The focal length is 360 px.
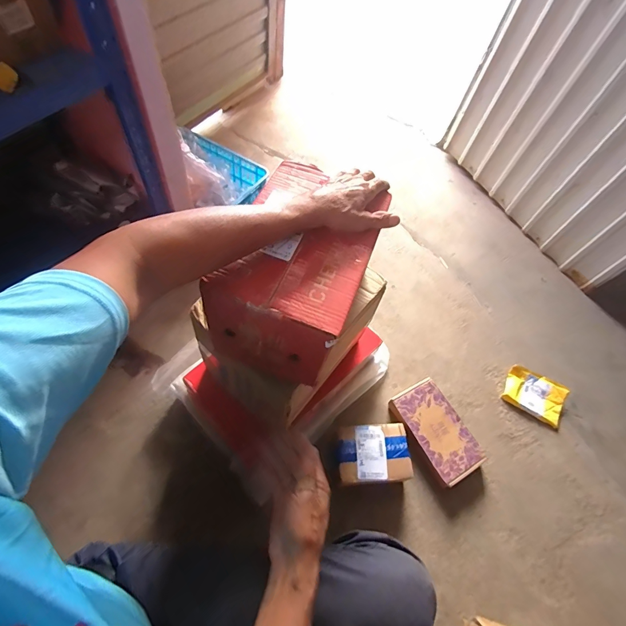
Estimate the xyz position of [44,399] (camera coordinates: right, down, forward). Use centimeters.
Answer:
(-17.6, 5.6, 23.3)

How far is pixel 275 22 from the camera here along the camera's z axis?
1.613m

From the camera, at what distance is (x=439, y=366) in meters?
1.119

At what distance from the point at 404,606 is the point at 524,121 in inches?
59.45

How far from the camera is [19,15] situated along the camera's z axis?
62.3cm

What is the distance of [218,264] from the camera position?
16.88 inches

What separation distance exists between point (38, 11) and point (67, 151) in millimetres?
377

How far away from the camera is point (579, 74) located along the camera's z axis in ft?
3.611

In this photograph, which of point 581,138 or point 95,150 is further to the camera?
point 581,138

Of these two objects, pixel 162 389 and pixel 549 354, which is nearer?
pixel 162 389

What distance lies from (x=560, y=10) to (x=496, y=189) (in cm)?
56.7

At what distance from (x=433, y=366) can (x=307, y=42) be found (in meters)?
1.673

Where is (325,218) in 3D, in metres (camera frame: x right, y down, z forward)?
(0.018, -0.128, 0.485)

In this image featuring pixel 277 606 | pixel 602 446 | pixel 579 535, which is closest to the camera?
pixel 277 606

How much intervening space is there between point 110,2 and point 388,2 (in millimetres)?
1681

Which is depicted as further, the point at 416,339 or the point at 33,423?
the point at 416,339

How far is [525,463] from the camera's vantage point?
101.0 cm

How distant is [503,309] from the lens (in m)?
1.290

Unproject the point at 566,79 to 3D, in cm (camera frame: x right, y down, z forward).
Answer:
(80.7, -74.3, 113.6)

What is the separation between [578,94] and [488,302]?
27.64 inches

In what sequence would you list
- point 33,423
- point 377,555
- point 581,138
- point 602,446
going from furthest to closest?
point 581,138 → point 602,446 → point 377,555 → point 33,423

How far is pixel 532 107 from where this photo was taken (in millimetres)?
1253

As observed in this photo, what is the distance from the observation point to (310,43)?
175.5 cm
